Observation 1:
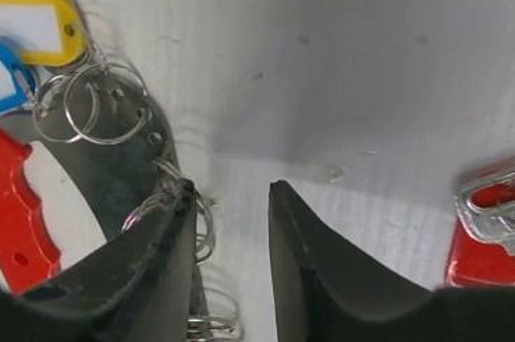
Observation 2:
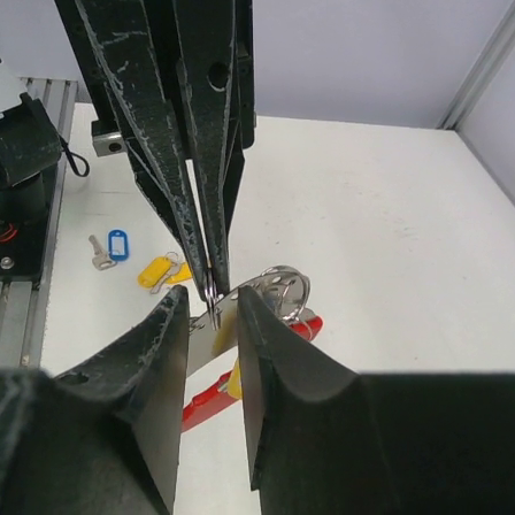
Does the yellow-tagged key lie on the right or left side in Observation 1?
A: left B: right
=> A
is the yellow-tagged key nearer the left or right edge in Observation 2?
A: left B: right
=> A
